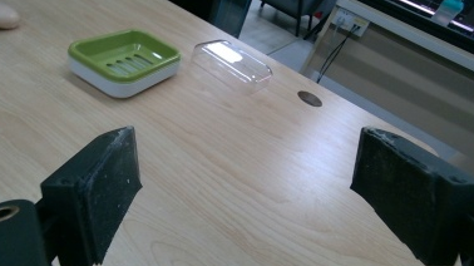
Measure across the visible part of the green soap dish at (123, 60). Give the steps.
Physical size ≈ 13.5 cm
Opposite edges: (77, 74), (178, 52)
Apparent size = sqrt((178 - 77)^2 + (74 - 52)^2) = 103 px
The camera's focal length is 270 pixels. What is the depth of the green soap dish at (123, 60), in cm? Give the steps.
Distance = focal length * physical size / apparent size = 270 * 13.5 / 103 = 35.4 cm
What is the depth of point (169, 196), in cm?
24.6
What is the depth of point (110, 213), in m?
0.074
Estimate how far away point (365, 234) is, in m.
0.285
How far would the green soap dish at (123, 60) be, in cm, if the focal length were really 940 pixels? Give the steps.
Distance = focal length * physical size / apparent size = 940 * 13.5 / 103 = 123.2 cm
